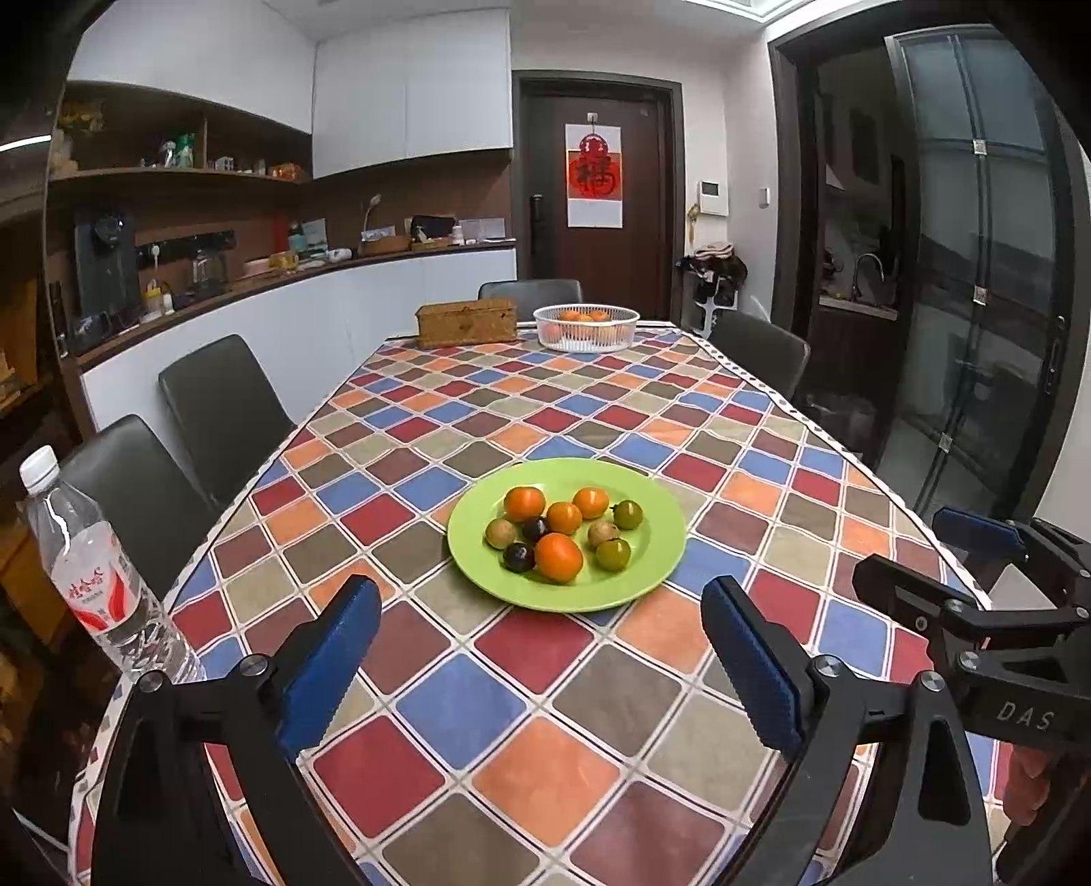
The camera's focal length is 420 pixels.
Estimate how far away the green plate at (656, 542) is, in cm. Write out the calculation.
Physical size ≈ 21.6 cm
Edge pixels: (447, 535), (685, 535)
Apparent size = 685 - 447 = 238 px
Depth = focal length * physical size / apparent size = 420 * 21.6 / 238 = 38.1 cm
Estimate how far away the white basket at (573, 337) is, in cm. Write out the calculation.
Physical size ≈ 23.5 cm
Edge pixels: (536, 328), (635, 328)
Apparent size = 635 - 536 = 99 px
Depth = focal length * physical size / apparent size = 420 * 23.5 / 99 = 99.7 cm
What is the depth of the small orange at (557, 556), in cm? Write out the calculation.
Physical size ≈ 4.1 cm
Edge pixels: (536, 543), (579, 571)
Apparent size = sqrt((579 - 536)^2 + (571 - 543)^2) = 51 px
Depth = focal length * physical size / apparent size = 420 * 4.1 / 51 = 33.8 cm
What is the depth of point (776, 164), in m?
1.398
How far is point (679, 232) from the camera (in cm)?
206.7
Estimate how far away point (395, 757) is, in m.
0.207
